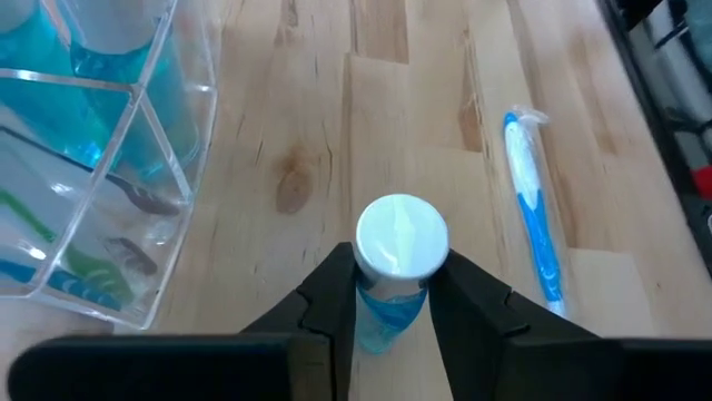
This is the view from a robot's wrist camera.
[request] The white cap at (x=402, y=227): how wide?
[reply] 23 millimetres
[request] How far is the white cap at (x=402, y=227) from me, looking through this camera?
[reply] 90 millimetres
